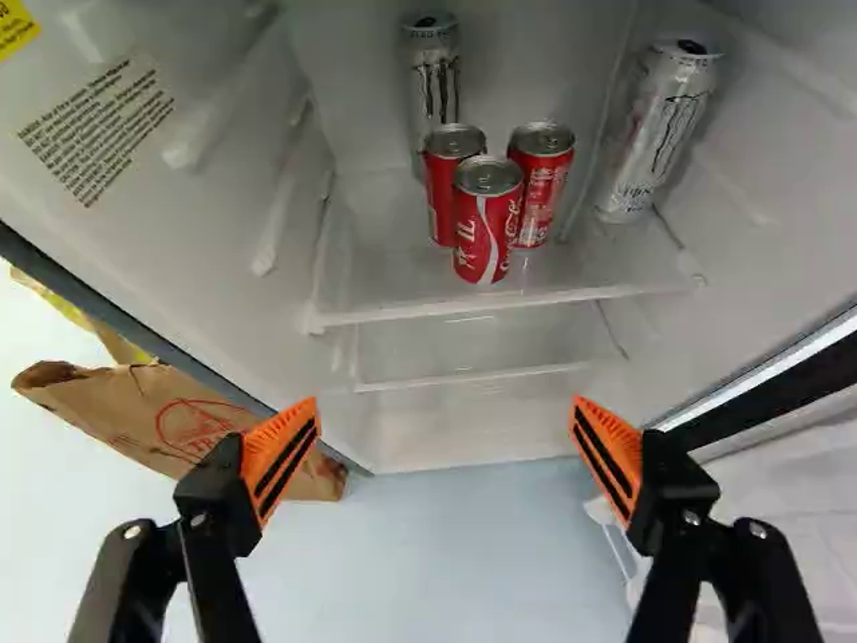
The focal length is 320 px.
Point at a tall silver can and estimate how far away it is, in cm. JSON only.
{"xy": [674, 81], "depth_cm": 24.1}
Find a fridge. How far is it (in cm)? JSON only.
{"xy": [251, 240], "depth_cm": 23.6}
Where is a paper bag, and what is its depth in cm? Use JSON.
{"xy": [150, 411], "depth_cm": 43.6}
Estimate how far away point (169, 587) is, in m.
0.105
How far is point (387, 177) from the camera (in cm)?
45.8
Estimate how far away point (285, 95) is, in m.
0.311
